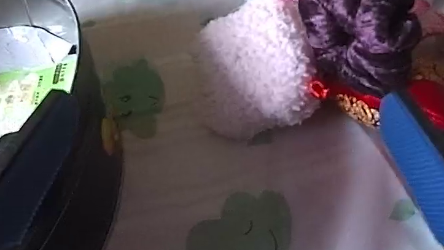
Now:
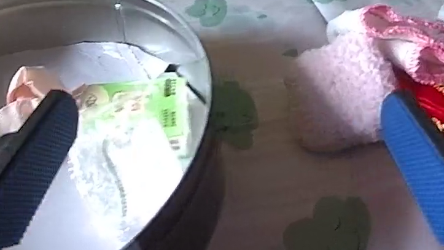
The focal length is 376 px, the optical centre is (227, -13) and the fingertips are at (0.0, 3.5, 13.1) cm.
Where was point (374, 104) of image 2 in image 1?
[286, 80]
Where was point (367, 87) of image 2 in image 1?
[275, 61]
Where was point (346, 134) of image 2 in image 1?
[254, 118]
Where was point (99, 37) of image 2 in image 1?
[8, 22]
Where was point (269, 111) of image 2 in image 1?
[178, 92]
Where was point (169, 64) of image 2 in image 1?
[72, 46]
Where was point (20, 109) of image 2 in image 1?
out of view
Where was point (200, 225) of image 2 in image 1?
[89, 230]
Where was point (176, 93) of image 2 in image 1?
[64, 79]
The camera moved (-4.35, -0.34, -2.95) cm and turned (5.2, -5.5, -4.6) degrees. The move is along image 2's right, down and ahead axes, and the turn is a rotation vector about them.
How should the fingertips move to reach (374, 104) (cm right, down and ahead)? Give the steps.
Match in image 1: (286, 80)
Lens distortion: too large to triangulate
Depth by eye ≈ 19.3 cm
Right of the camera ≈ 8.3 cm
Down from the camera ≈ 6.5 cm
From the fingertips = (right, down, depth) - fingertips = (8.3, 6.5, 19.3) - (0.0, 3.5, 13.1) = (8.3, 3.0, 6.2) cm
Between the fingers? no
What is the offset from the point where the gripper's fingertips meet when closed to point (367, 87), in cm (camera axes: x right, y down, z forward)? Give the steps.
Match in image 1: (275, 61)
Lens distortion: too large to triangulate
Depth by eye ≈ 20.1 cm
Right of the camera ≈ 8.0 cm
Down from the camera ≈ 5.8 cm
From the fingertips = (right, down, depth) - fingertips = (8.0, 5.8, 20.1) - (0.0, 3.5, 13.1) = (8.0, 2.3, 7.0) cm
Between the fingers? no
